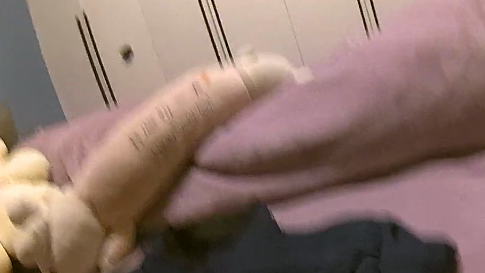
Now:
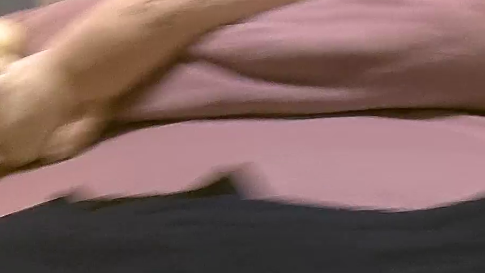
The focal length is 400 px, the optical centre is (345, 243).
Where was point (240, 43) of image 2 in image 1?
[233, 147]
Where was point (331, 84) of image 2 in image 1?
[313, 167]
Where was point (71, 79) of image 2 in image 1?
[101, 207]
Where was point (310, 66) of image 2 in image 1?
[291, 156]
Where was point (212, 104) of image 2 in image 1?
[223, 204]
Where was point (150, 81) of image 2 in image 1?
[169, 192]
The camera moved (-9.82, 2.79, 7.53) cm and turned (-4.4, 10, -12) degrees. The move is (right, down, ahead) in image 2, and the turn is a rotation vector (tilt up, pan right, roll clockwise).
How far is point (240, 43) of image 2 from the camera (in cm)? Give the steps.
In image 1: (233, 147)
Lens distortion: too large to triangulate
Estimated depth ≈ 48.4 cm
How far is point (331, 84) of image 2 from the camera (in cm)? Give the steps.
In image 1: (313, 167)
Lens distortion: too large to triangulate
Estimated depth ≈ 47.5 cm
